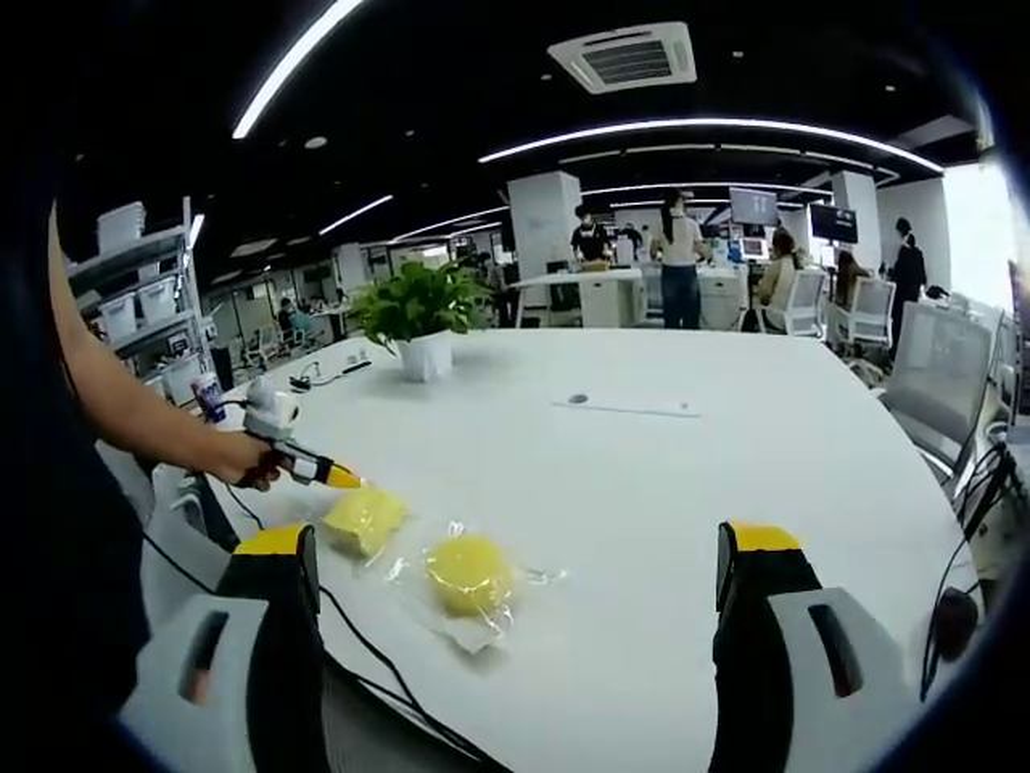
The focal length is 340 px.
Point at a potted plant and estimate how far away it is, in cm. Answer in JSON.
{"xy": [424, 305], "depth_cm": 81.7}
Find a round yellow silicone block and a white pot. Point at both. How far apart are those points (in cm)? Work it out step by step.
Round yellow silicone block: pixel (470, 572), depth ~ 26.9 cm
White pot: pixel (427, 358), depth ~ 87.4 cm
Difference across the image ~ 30.3 cm
Depth difference = 87.4 - 26.9 = 60.5 cm
Total distance = sqrt(difference across the image**2 + depth difference**2) = sqrt(30.3**2 + 60.5**2) = 67.7 cm
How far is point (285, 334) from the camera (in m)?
4.791
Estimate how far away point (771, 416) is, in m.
0.473
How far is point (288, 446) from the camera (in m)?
0.363
